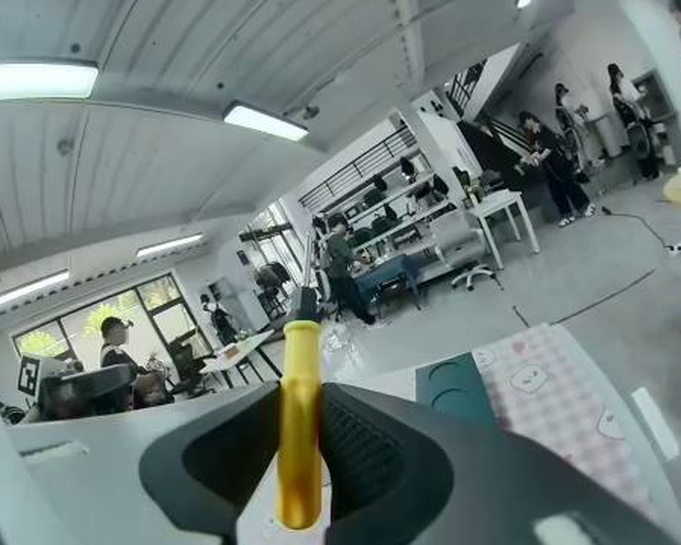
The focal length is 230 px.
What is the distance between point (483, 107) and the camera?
4.82 metres

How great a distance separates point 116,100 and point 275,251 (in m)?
5.15

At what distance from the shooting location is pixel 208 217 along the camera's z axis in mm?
3440

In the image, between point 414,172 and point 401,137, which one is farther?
point 401,137

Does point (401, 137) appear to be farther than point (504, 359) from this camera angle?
Yes

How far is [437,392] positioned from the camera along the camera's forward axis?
466 mm

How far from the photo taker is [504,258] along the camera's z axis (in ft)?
9.04

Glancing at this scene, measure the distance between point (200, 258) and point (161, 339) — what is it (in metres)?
2.07

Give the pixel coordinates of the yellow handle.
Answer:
(299,422)

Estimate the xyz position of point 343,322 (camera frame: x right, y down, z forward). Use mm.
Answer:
(59, 822, 3753)

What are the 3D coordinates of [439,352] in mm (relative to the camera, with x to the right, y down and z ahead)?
(867, 686, 1905)

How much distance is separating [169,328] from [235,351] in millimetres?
3326

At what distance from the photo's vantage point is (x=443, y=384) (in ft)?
1.57

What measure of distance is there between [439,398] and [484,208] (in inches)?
109.15

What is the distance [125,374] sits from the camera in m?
0.20

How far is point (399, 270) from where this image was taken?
2.71 metres

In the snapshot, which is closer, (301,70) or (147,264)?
(301,70)

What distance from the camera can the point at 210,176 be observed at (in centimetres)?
265.5
